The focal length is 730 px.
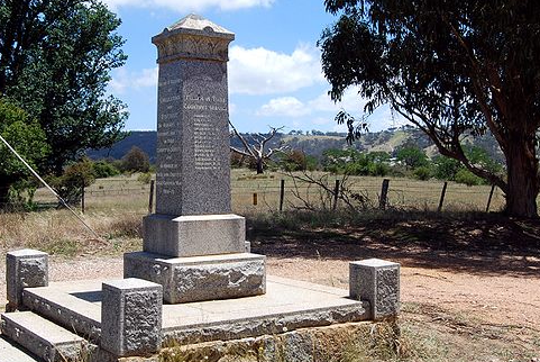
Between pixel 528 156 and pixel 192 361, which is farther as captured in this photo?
pixel 528 156

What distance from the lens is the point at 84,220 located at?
58.1ft

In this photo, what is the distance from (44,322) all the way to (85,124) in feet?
77.0

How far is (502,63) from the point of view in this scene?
57.9 ft

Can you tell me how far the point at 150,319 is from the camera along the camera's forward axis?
18.6ft

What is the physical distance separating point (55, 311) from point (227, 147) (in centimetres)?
238

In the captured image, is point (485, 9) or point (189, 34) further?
point (485, 9)

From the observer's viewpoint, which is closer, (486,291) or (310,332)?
(310,332)

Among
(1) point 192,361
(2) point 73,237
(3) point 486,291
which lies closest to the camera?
(1) point 192,361

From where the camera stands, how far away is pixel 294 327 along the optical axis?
6.66 m

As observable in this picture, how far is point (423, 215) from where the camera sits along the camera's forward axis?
70.4 ft

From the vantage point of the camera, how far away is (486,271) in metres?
14.0

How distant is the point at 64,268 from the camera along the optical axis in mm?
12972

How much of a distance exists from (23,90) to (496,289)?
67.5ft

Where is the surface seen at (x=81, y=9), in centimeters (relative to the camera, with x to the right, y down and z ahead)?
(-781, -710, 2969)

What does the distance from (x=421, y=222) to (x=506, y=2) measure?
6715 mm

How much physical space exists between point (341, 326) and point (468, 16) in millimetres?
12727

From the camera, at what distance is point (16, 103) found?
2565 cm

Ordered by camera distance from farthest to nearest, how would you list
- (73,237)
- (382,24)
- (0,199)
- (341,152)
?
(341,152), (0,199), (382,24), (73,237)

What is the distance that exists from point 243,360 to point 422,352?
6.69 feet

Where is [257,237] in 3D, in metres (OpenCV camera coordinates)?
(-0.31, 1.35, 17.65)

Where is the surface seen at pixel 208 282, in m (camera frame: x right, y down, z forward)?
(-0.61, 0.99, 7.21)

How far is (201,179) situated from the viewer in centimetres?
744
